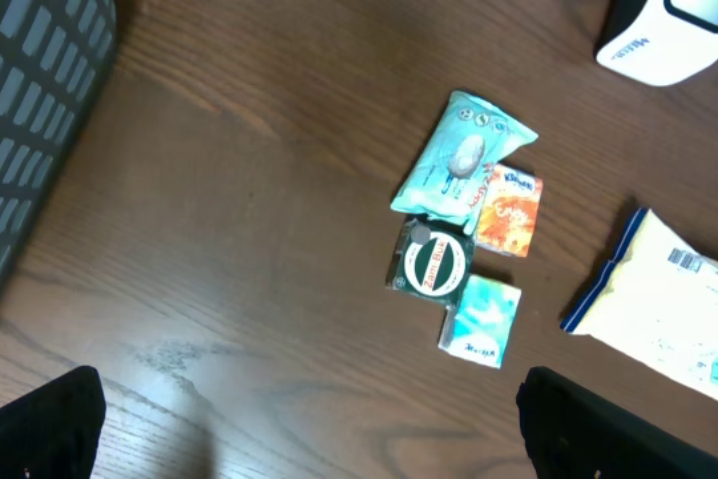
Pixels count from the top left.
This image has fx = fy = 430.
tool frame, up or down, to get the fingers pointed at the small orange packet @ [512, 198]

Down

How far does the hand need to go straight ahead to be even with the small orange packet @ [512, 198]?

About 287 mm

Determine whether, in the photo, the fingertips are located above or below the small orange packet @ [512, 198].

Below

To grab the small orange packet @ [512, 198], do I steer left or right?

Right

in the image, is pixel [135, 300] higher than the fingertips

Yes

